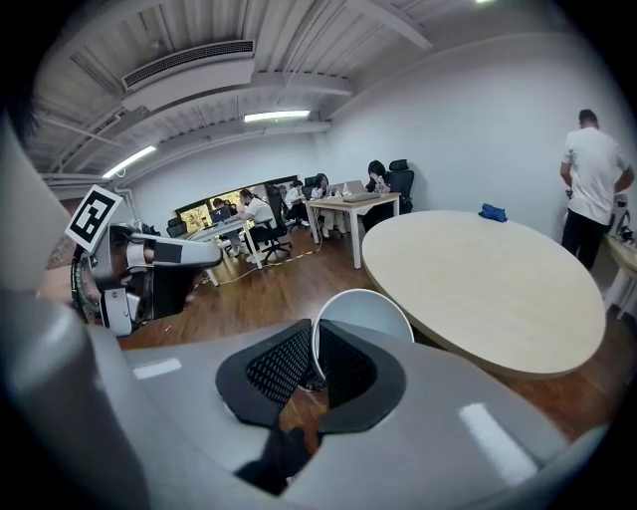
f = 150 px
<question>Between pixel (306, 138) and the paper cup @ (363, 315), what's closest to the camera?</question>
<answer>the paper cup @ (363, 315)</answer>
<question>Compared with pixel (221, 287), is pixel (310, 227) closer to the camera?</question>
<answer>Nope</answer>
<question>i need the depth for pixel (397, 222)</question>
<answer>0.68 meters from the camera.</answer>
